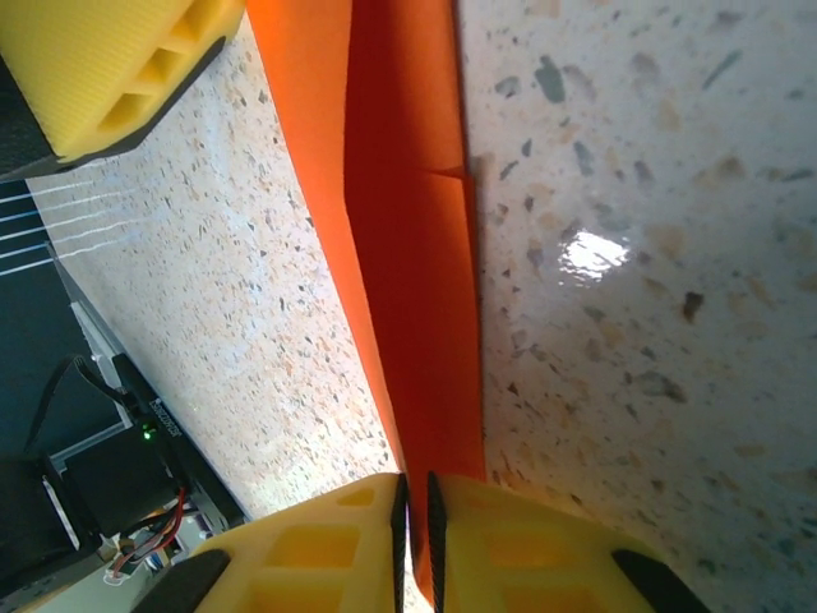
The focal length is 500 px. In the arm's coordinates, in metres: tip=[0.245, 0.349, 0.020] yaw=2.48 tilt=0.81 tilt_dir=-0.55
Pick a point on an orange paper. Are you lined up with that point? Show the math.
Orange paper: at (361, 70)
Where the gripper would land if lowered vertically: (417, 497)
Gap right in the picture ≈ -0.015 m
Gap up in the picture ≈ 0.070 m
Picture right, in the arm's axes = (cos(yaw), sin(yaw)) = (cos(2.48), sin(2.48)) = (-0.789, 0.614)
Picture up, in the arm's axes = (-sin(yaw), cos(yaw)) = (-0.614, -0.789)
Move = gap right × picture right + gap up × picture up = -0.015 × (-0.789, 0.614) + 0.070 × (-0.614, -0.789) = (-0.031, -0.064) m
Target = tip + move = (0.245, 0.349) + (-0.031, -0.064) = (0.214, 0.285) m
Distance to move = √((-0.031)² + (-0.064)²) = 0.071 m
Lined up (within 0.02 m)? 0.071 ≥ 0.02, so no
